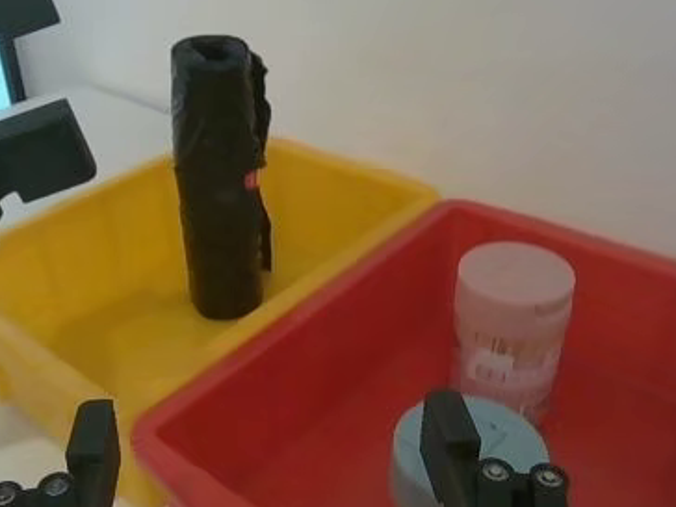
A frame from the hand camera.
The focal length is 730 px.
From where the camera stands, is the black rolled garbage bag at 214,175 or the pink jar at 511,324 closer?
pink jar
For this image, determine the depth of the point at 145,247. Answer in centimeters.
47.4
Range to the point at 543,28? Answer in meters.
0.440
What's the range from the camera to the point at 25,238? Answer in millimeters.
402
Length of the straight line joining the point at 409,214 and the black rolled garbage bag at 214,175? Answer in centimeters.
10.9
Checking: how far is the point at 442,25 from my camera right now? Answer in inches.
19.0
